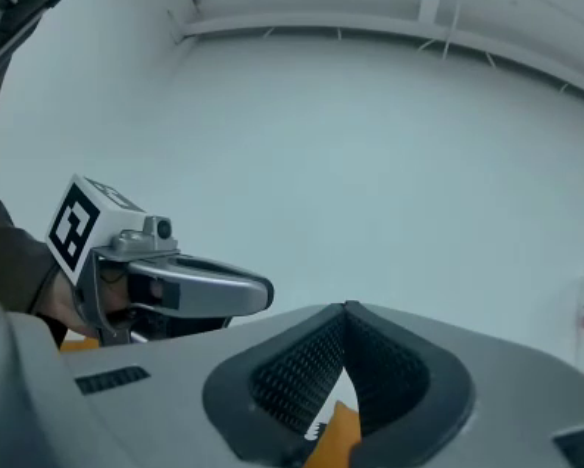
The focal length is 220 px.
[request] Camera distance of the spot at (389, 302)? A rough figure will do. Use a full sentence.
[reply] The camera is separated from the spot at (389, 302) by 77cm.
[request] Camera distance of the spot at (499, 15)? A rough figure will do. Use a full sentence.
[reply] The camera is separated from the spot at (499, 15) by 57cm.
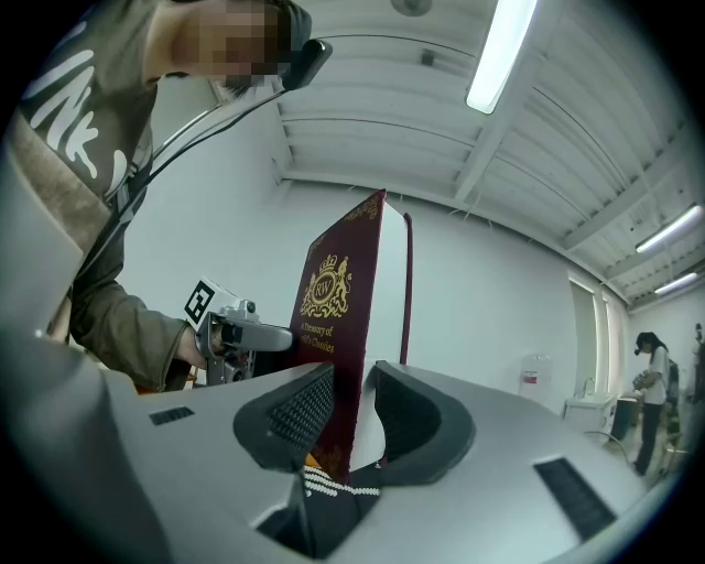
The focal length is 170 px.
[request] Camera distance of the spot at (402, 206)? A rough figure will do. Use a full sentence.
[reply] The camera is separated from the spot at (402, 206) by 167cm.
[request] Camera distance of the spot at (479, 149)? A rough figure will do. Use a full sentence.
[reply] The camera is separated from the spot at (479, 149) by 95cm.
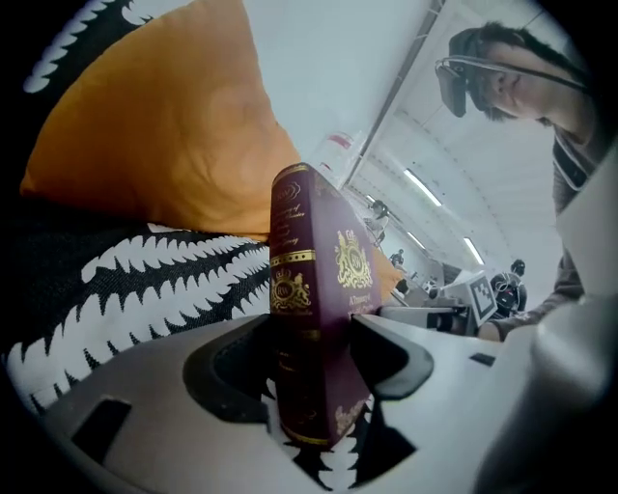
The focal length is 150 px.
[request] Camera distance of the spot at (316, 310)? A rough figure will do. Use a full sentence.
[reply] The camera is separated from the spot at (316, 310) by 9cm.
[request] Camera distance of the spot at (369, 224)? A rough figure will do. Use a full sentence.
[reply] The camera is separated from the spot at (369, 224) by 234cm.
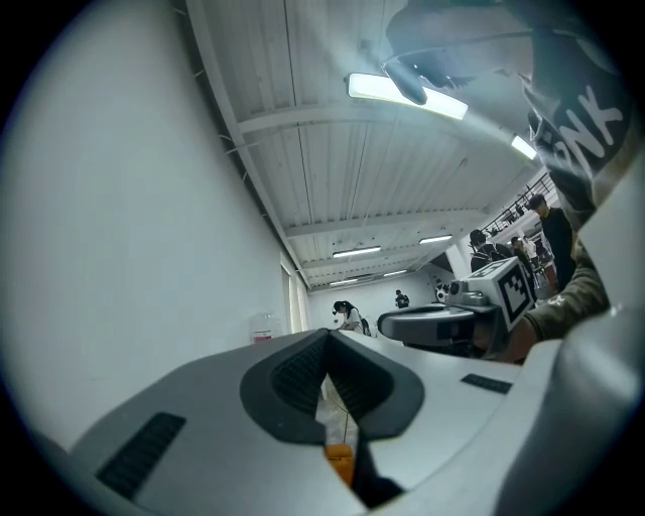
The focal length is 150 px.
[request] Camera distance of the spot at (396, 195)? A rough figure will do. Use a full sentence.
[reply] The camera is separated from the spot at (396, 195) by 238cm.
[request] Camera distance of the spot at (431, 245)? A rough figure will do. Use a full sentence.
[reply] The camera is separated from the spot at (431, 245) by 450cm.
